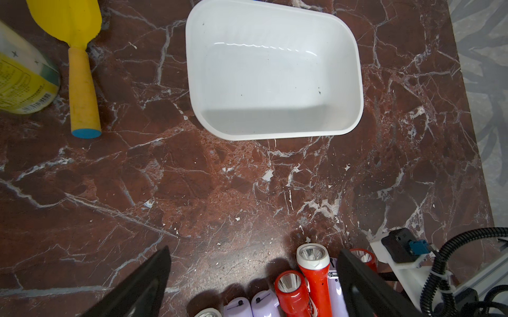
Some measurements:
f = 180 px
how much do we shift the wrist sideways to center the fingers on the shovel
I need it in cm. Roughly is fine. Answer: 19 cm to the left
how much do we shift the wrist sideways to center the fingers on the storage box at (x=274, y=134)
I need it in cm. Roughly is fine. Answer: 3 cm to the right
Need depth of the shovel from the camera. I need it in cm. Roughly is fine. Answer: roughly 20 cm
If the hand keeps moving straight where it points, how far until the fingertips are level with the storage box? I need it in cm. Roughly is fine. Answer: roughly 15 cm
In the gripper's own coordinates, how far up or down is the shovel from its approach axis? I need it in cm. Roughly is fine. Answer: 6 cm up
